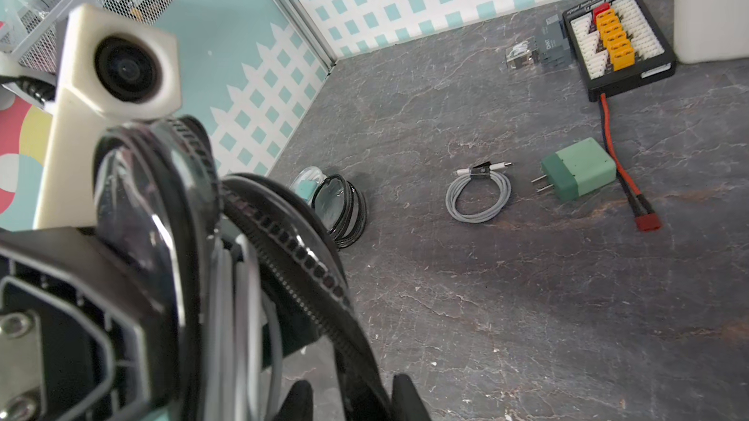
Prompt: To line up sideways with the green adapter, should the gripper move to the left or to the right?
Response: right

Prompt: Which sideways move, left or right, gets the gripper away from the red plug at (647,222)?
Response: left

